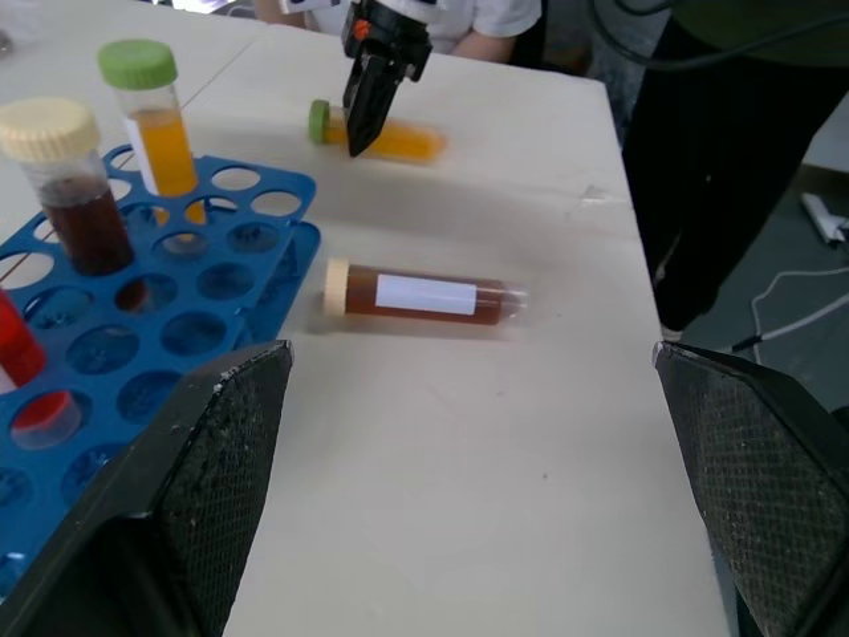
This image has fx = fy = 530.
> What width must the gripper clear to close on the cream-capped brown test tube located at (354,288) (cm)?
2.6 cm
> Whats the length of the cream-capped brown test tube located at (354,288)
Report lengths in cm.
11.5 cm
